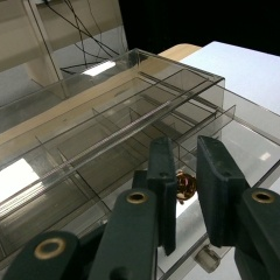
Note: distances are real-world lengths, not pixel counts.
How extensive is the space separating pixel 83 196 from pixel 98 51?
1662 millimetres

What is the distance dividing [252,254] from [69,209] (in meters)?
0.148

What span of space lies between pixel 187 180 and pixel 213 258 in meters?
0.062

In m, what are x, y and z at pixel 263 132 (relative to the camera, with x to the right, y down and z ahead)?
(0.107, -0.007, 0.212)

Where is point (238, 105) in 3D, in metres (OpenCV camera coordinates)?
(0.088, -0.031, 0.218)

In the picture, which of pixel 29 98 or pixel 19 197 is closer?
pixel 19 197

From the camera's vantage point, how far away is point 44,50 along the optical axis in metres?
1.527

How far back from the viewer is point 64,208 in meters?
0.183

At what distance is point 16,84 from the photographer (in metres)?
2.093

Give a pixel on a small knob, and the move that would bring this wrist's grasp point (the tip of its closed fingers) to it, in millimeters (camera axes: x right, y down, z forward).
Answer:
(204, 258), offset (15, 56, 21)

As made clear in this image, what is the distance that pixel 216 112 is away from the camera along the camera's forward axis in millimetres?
245

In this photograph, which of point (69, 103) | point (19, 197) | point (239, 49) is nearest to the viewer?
point (19, 197)

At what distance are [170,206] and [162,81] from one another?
226mm

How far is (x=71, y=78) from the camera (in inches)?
11.01

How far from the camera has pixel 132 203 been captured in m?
0.067

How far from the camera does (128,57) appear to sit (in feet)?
1.002

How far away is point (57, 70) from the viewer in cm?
164.0

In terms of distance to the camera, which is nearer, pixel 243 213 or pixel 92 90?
pixel 243 213
